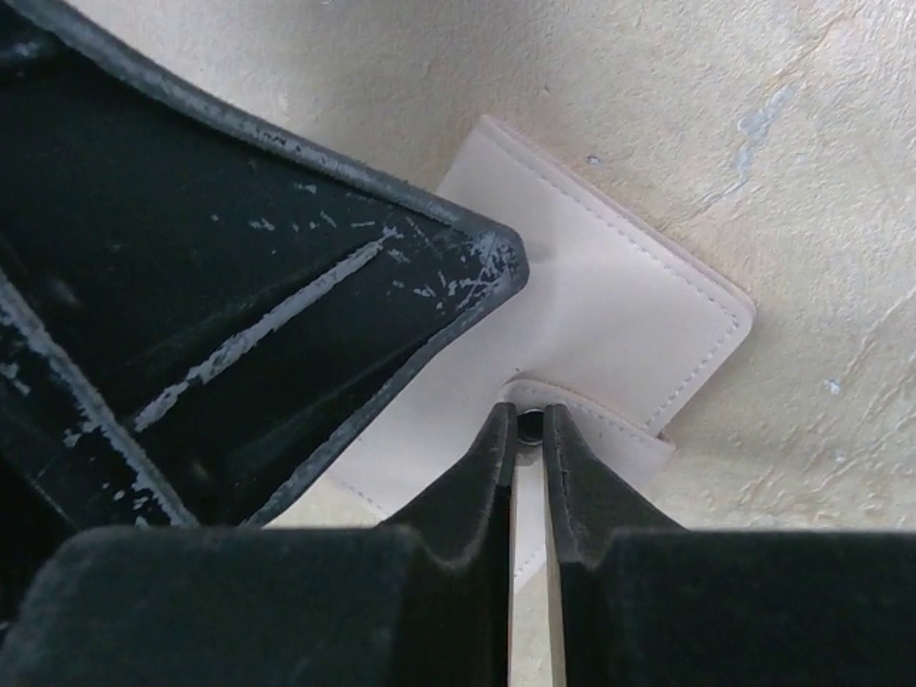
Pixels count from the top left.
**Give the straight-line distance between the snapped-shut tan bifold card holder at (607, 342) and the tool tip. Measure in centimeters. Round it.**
~3 centimeters.

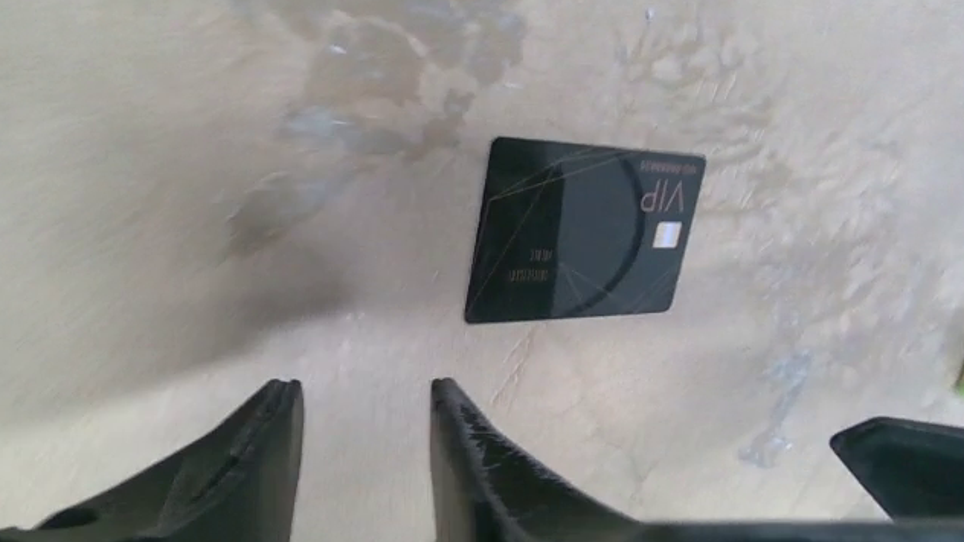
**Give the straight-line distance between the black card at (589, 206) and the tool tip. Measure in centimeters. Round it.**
~9 centimeters.

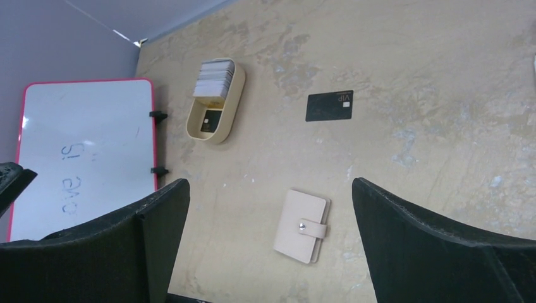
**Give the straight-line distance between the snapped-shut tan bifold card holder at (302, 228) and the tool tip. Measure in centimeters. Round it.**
~33 centimeters.

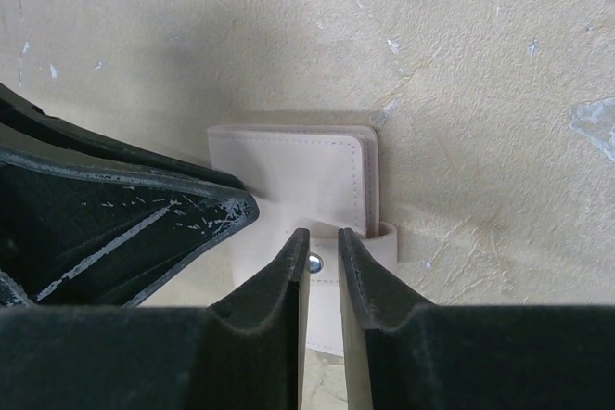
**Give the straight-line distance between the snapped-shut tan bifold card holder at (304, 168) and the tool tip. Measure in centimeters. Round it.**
~3 centimeters.

